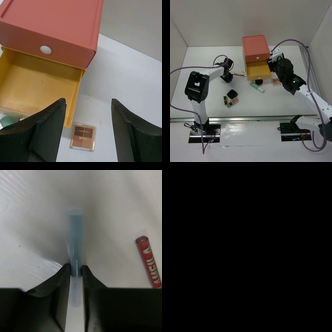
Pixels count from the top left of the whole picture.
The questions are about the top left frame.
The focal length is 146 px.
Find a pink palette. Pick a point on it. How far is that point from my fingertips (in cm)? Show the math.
Where the fingertips would meet: pixel (87, 101), depth ≈ 14.9 cm
Pink palette: pixel (81, 136), depth ≈ 40.9 cm
Ahead = object depth − fingertip depth = 40.9 − 14.9 = 26.0 cm
Right of the fingertips ≈ -2.7 cm
Down from the fingertips ≈ 13.2 cm
Distance = √(ahead² + right² + down²) = √(26.0² + (-2.7)² + 13.2²) = 29.3 cm
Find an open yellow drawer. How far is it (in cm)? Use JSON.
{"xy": [31, 84], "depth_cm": 35.7}
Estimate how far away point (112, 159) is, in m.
0.414
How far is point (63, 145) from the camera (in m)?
0.390
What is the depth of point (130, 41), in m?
0.606
